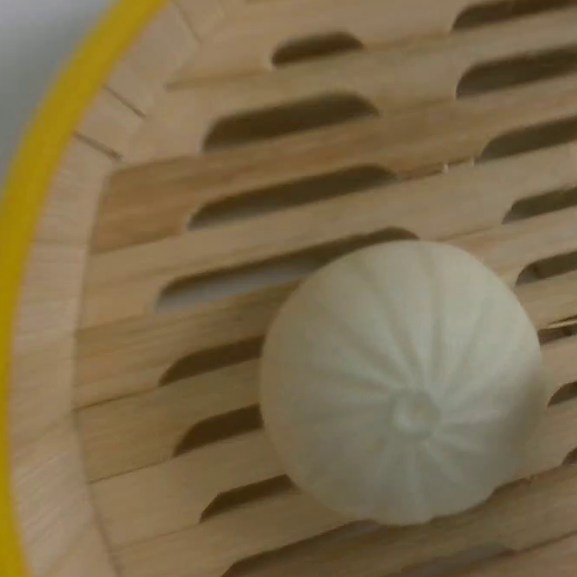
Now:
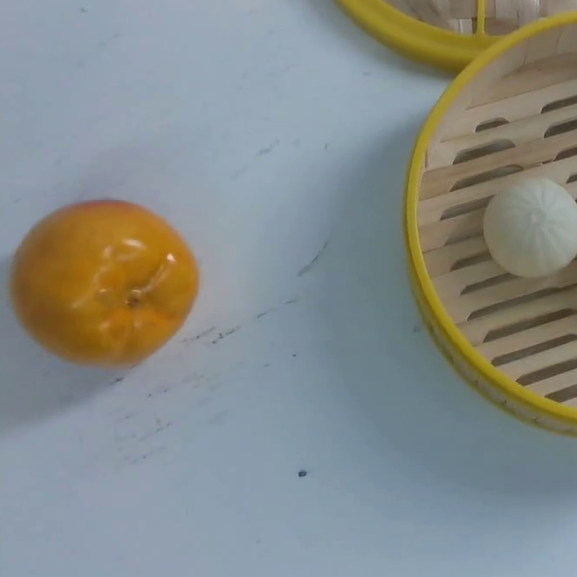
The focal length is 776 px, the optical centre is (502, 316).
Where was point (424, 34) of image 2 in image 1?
out of view
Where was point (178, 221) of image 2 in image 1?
out of view
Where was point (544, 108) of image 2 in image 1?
[462, 19]
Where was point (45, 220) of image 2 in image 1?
out of view
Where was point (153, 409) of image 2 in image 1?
out of view
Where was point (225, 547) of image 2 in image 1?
out of view
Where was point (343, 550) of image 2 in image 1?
out of view
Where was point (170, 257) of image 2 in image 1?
out of view
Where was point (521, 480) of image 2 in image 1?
out of view
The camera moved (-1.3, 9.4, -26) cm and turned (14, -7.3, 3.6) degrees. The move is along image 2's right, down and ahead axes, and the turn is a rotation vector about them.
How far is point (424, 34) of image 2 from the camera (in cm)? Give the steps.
Match in image 1: out of view, so can't triangulate
Depth ≈ 44.7 cm
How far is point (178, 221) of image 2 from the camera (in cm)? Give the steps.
Match in image 1: out of view, so can't triangulate
Depth ≈ 43.4 cm
